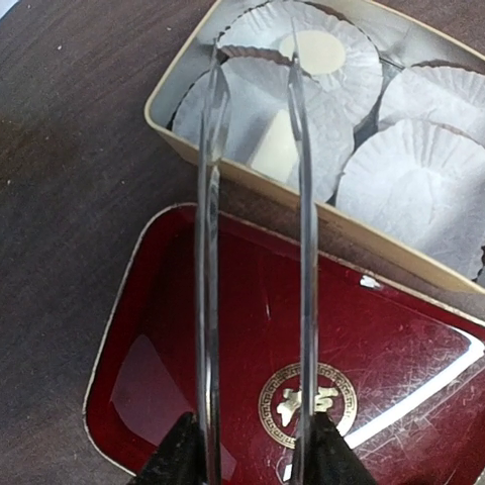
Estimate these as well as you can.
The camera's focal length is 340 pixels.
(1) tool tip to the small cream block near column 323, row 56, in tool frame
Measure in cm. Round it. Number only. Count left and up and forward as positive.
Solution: [-4, 12, 14]
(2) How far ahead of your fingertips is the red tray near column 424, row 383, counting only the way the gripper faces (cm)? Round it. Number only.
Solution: 6
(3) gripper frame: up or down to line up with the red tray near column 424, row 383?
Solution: down
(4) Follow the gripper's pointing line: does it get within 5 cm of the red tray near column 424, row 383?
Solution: No
